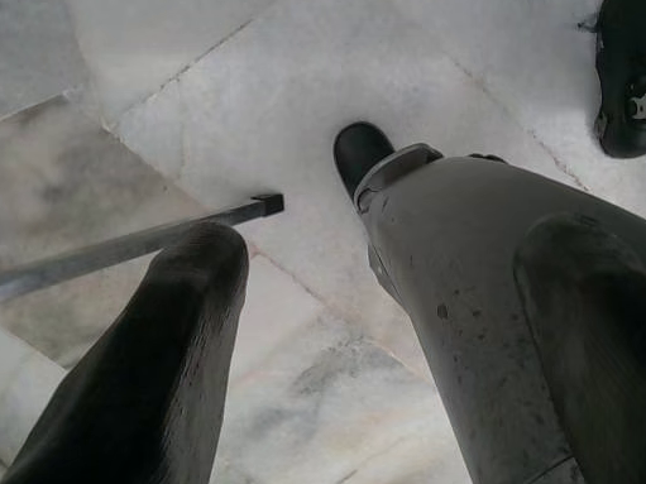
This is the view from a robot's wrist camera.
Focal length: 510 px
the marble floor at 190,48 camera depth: 534 mm
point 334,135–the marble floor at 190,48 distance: 180 mm
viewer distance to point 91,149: 572 mm
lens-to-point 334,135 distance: 562 mm
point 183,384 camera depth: 64 mm
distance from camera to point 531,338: 102 mm
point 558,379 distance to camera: 85 mm
